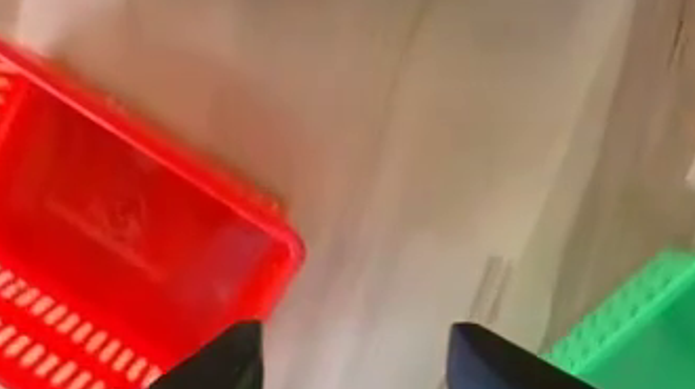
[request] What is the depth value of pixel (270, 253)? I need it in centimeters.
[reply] Around 28.3 centimeters.
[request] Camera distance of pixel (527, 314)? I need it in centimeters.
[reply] Around 27.8 centimeters.
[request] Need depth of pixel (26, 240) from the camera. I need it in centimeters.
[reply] Around 29.4 centimeters.
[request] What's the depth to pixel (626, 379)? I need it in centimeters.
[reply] Around 27.6 centimeters.
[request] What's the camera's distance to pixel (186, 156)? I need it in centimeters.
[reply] Around 27.9 centimeters.
